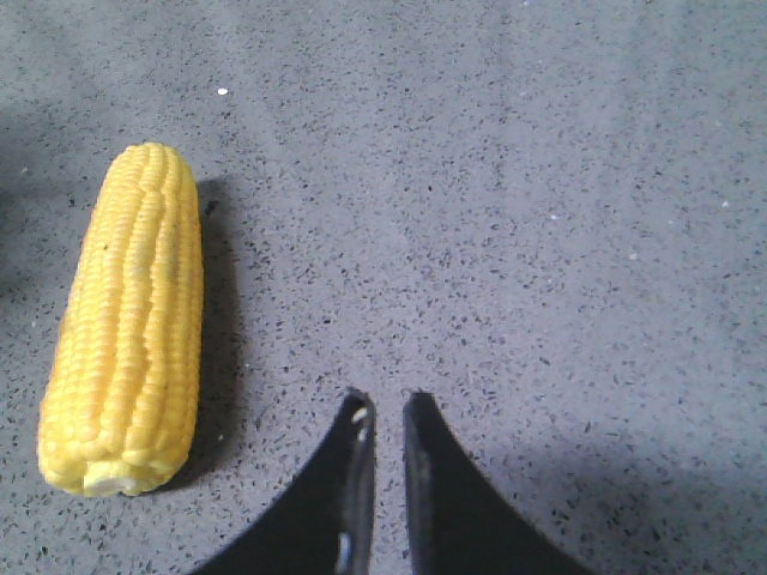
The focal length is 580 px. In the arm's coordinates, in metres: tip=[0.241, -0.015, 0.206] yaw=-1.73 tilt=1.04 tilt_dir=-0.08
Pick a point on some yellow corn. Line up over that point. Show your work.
Yellow corn: at (118, 410)
Going straight down, the gripper lands at: (434, 554)
Error right in the image ≈ -0.092 m
Error up in the image ≈ 0.036 m
Image right, in the arm's axes = (cos(yaw), sin(yaw)) = (cos(-1.73), sin(-1.73)) = (-0.159, -0.987)
Image up, in the arm's axes = (-sin(yaw), cos(yaw)) = (0.987, -0.159)
Move = error right · image right + error up · image up = -0.092 · (-0.159, -0.987) + 0.036 · (0.987, -0.159) = (0.050, 0.085) m
Target = tip + move = (0.241, -0.015) + (0.050, 0.085) = (0.291, 0.070) m
Distance to move = √(0.050² + 0.085²) = 0.099 m
Lined up before the move (within 0.02 m)? 0.099 ≥ 0.02, so no
